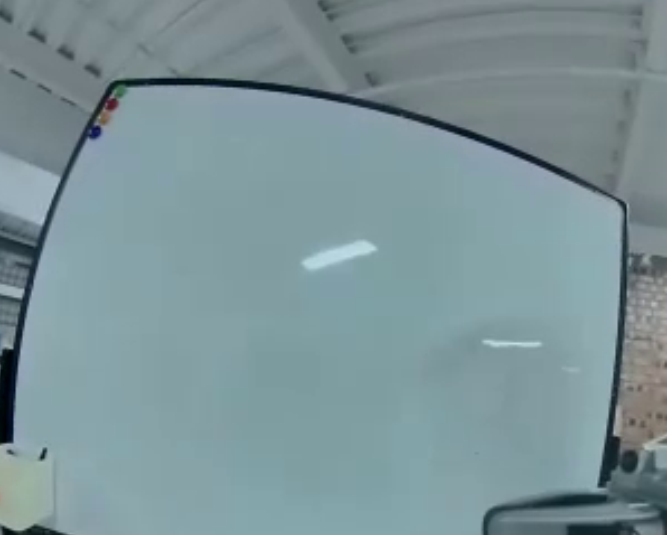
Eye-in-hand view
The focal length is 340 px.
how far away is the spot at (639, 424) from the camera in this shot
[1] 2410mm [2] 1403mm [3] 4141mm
2

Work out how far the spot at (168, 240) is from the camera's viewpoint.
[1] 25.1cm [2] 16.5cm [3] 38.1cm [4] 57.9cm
4

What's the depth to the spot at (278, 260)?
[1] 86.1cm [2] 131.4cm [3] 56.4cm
3

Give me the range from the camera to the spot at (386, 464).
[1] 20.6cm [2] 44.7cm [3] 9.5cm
2

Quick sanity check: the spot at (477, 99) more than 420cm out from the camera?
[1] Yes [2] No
2

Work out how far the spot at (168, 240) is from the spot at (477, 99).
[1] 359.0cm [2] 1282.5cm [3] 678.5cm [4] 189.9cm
4

